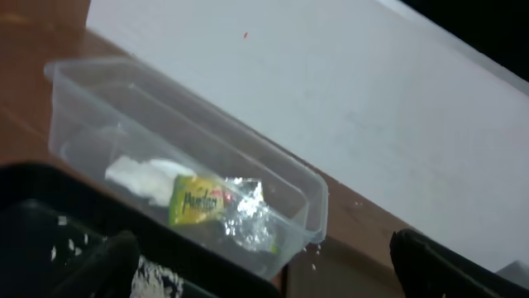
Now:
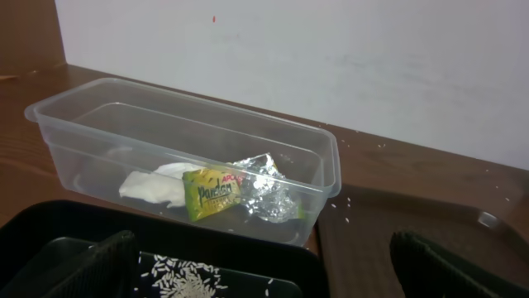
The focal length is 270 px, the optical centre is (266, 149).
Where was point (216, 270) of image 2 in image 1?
[180, 282]
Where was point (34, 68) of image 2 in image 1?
[52, 20]
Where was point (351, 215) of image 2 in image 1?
[319, 263]
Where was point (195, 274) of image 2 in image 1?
[159, 281]
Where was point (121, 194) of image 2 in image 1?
[107, 176]
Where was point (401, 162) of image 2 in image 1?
[372, 225]
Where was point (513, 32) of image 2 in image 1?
[496, 141]
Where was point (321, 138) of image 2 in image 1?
[314, 183]
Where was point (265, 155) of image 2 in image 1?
[257, 181]
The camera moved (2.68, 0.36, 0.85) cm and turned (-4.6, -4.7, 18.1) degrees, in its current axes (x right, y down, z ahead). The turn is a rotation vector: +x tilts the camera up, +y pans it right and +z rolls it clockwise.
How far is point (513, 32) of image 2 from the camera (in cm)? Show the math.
In image 1: (496, 141)
Lens distortion: small
Without the rotation = (496, 141) rotated by (4.6, 4.7, -18.1) degrees = (522, 36)
Shift in x = 522 - 513 = 9 px, too small to triangulate
Estimated depth ~ 49.3 cm
